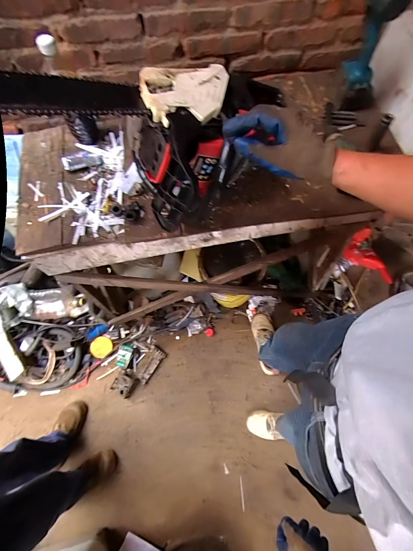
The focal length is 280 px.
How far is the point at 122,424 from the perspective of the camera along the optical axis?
1.219 m

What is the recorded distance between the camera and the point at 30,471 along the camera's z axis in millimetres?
936

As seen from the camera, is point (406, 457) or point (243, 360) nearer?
point (406, 457)

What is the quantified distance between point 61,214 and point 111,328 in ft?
2.642

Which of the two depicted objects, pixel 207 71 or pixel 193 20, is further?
pixel 193 20

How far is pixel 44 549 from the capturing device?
101.5 centimetres

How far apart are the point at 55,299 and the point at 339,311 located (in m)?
1.337

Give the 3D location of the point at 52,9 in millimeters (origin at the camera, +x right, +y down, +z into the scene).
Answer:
(-417, -720, 745)

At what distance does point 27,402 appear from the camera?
1268 millimetres

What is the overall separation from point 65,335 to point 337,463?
49.38 inches

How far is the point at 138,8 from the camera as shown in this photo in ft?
2.535

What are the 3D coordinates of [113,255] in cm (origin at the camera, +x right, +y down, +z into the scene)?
(-23.3, -4.9, 68.6)

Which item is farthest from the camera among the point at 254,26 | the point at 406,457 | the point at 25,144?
the point at 254,26

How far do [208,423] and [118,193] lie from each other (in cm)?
103.0

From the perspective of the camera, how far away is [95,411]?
1235 millimetres

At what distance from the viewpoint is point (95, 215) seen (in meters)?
0.644

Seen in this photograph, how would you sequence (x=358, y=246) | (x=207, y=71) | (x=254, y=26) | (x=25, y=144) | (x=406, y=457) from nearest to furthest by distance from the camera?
(x=406, y=457) < (x=207, y=71) < (x=25, y=144) < (x=254, y=26) < (x=358, y=246)

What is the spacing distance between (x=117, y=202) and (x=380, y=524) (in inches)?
27.33

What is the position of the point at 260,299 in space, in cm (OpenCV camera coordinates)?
(26.4, 11.9, 135.6)

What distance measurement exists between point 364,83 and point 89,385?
1473 millimetres

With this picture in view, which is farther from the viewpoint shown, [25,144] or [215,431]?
[215,431]

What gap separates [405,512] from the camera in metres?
0.263

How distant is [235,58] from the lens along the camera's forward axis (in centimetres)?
89.8
